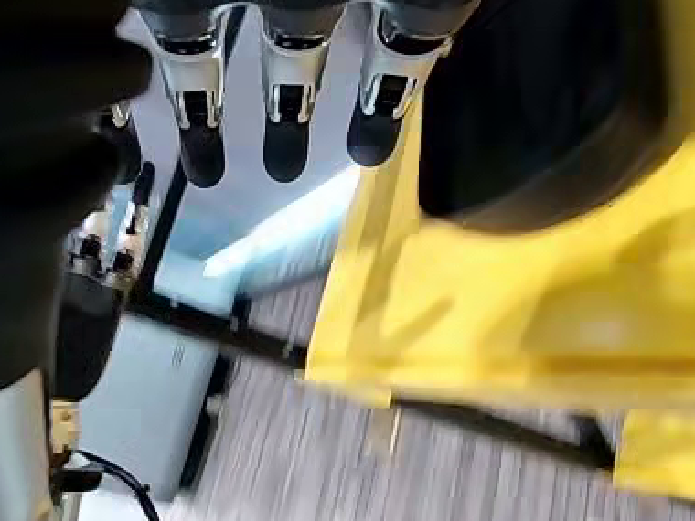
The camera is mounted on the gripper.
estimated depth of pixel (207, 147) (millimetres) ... 188
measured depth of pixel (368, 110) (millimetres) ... 170
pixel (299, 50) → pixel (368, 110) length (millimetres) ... 30
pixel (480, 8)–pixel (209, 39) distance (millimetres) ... 363
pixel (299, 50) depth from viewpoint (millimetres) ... 148
